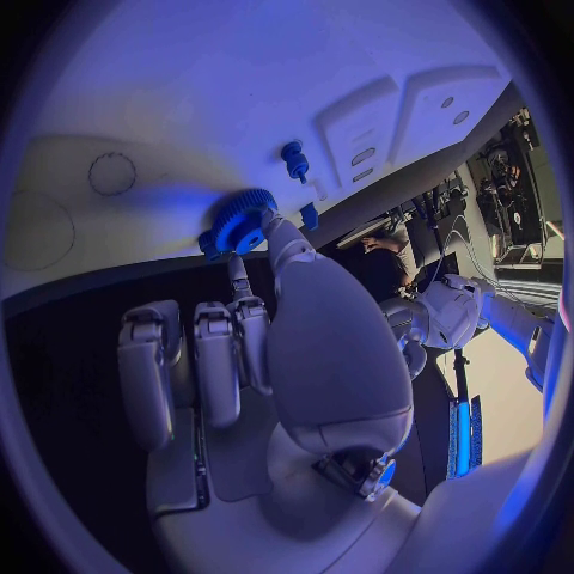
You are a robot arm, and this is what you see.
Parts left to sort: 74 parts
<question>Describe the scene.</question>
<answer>A robot hand with pale, jointed fingers is gripping a blue toothed wheel at the edge of a white table. Other small blue parts lie nearby, and circles are outlined on the tabletop. Another robot hand and some dark equipment are visible in the background.</answer>
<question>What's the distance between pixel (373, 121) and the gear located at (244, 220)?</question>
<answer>11.0 centimetres</answer>
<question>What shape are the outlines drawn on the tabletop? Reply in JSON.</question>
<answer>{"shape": "circle"}</answer>
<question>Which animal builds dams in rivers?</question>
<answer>Beavers build dams in rivers.</answer>
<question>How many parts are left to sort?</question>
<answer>There are 74 parts left to sort.</answer>
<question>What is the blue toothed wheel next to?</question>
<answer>The blue toothed wheel is next to the robot's fingertips, at the edge of the white table.</answer>
